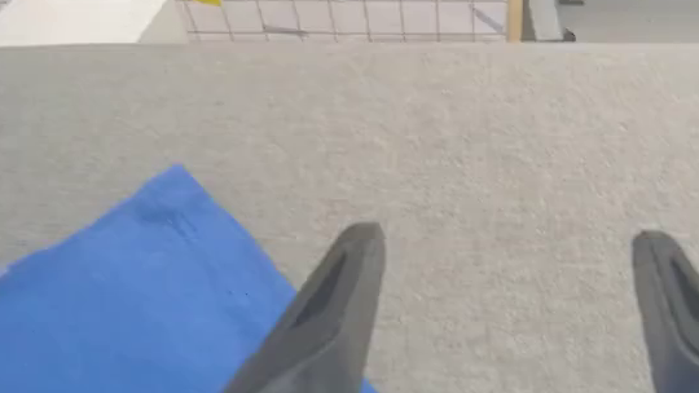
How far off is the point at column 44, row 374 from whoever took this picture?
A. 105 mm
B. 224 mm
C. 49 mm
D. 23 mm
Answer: B. 224 mm
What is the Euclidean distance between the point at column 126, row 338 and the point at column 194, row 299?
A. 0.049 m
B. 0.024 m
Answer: B. 0.024 m
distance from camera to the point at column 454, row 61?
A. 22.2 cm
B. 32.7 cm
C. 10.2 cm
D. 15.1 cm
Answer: B. 32.7 cm
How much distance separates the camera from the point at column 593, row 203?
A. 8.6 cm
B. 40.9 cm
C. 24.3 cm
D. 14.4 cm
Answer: C. 24.3 cm
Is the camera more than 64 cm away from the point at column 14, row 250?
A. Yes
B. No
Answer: B. No
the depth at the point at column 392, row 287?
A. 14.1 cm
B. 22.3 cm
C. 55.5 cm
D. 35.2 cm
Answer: B. 22.3 cm
